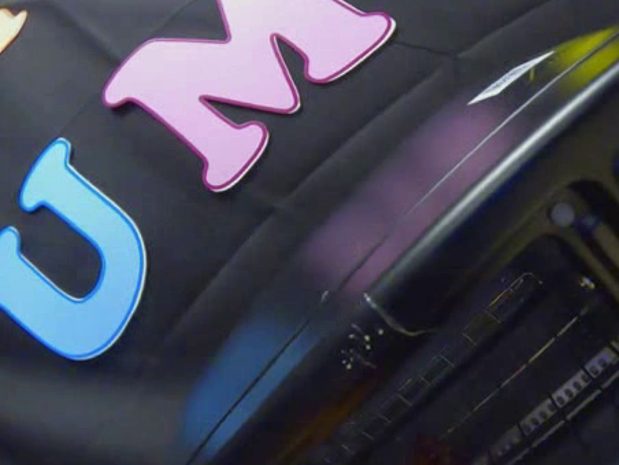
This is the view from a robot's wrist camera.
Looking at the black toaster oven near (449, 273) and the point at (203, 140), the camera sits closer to the black toaster oven near (449, 273).
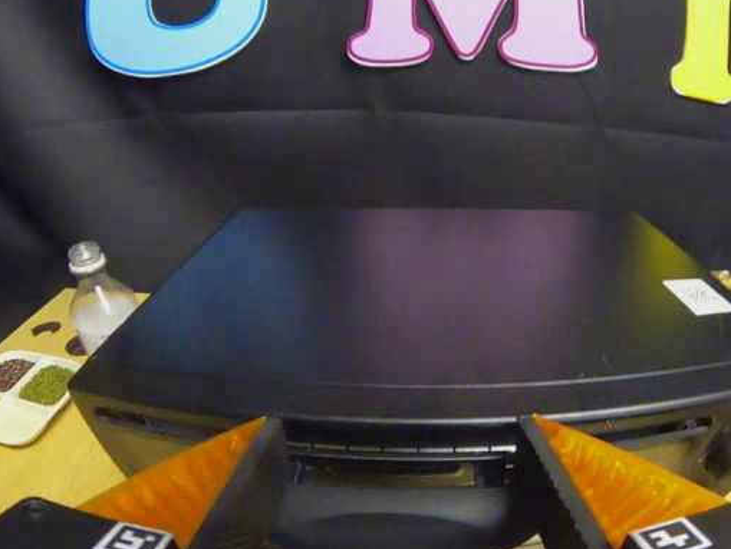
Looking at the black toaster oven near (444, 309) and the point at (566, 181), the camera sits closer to the black toaster oven near (444, 309).
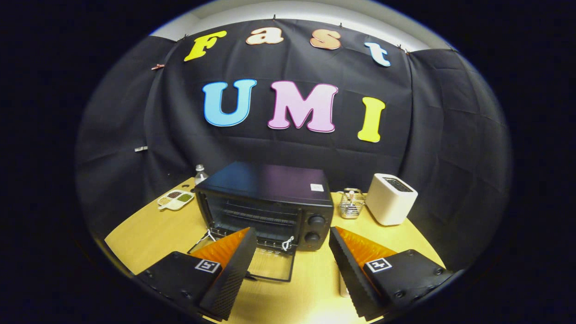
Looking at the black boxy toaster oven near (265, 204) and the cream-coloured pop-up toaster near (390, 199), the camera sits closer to the black boxy toaster oven.
